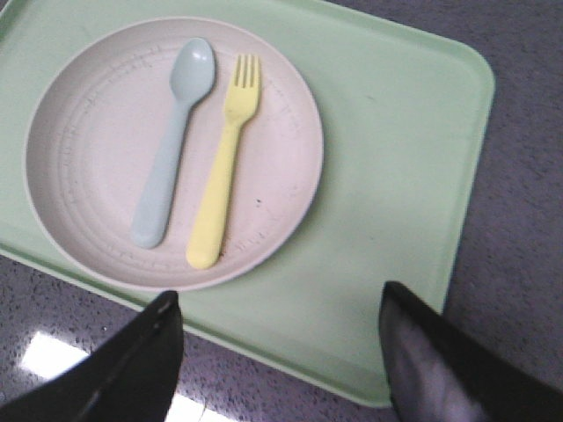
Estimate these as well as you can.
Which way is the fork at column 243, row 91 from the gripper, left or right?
Left, that's it.
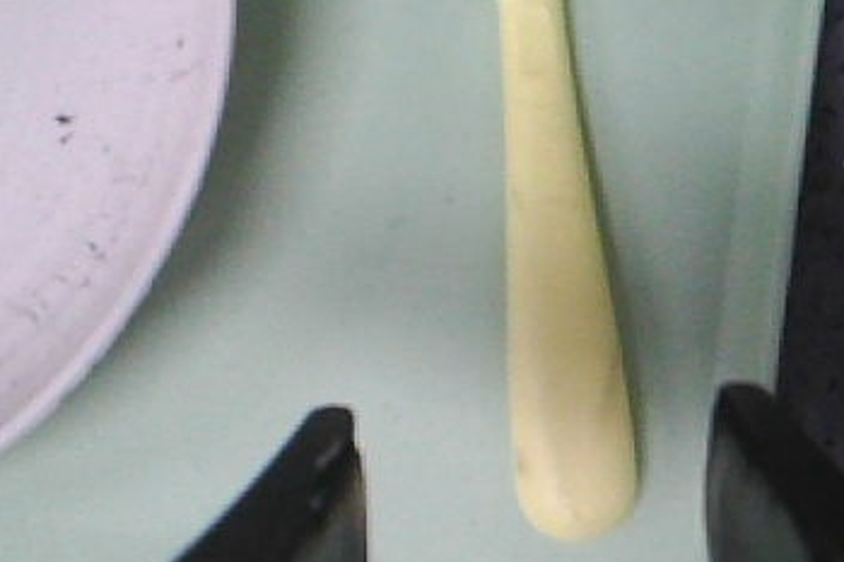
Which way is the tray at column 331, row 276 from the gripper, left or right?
Left, that's it.
